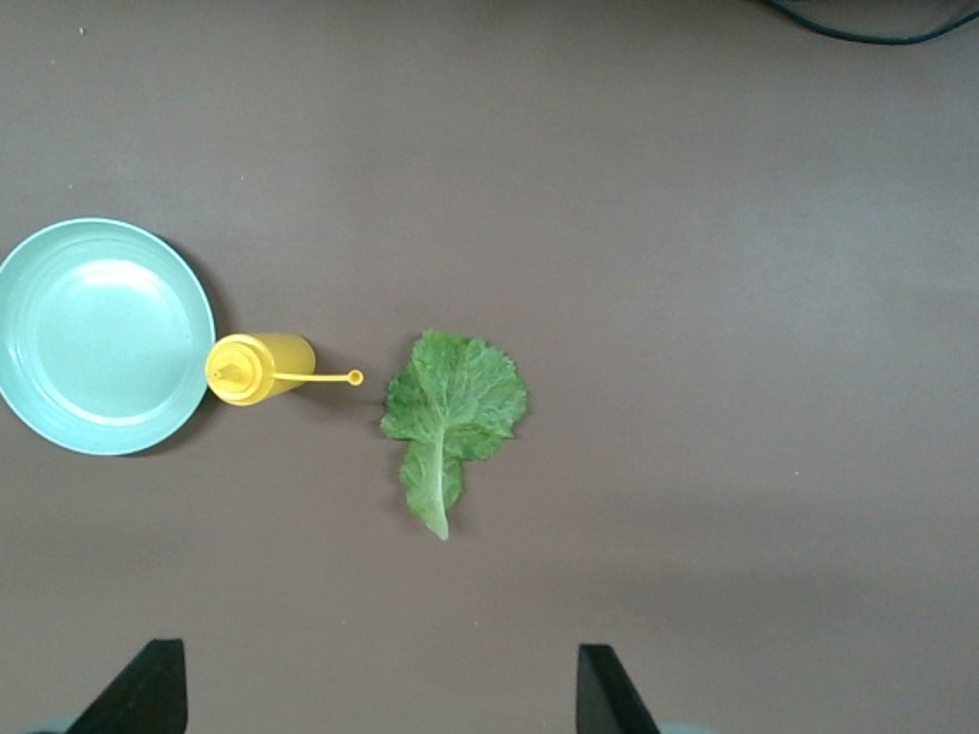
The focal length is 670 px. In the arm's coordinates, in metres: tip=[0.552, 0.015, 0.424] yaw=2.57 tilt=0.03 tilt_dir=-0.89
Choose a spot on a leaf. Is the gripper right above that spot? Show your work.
Leaf: at (455, 400)
Going straight down, the gripper lands at: (429, 436)
Gap right in the picture ≈ 0.022 m
Gap up in the picture ≈ 0.030 m
Picture right, in the arm's axes = (cos(yaw), sin(yaw)) = (cos(2.57), sin(2.57)) = (-0.841, 0.541)
Picture up, in the arm's axes = (-sin(yaw), cos(yaw)) = (-0.541, -0.841)
Move = gap right × picture right + gap up × picture up = 0.022 × (-0.841, 0.541) + 0.030 × (-0.541, -0.841) = (-0.035, -0.013) m
Target = tip + move = (0.552, 0.015) + (-0.035, -0.013) = (0.517, 0.002) m
Length of the move = √((-0.035)² + (-0.013)²) = 0.037 m
Lined up (within 0.02 m)? 0.037 ≥ 0.02, so no
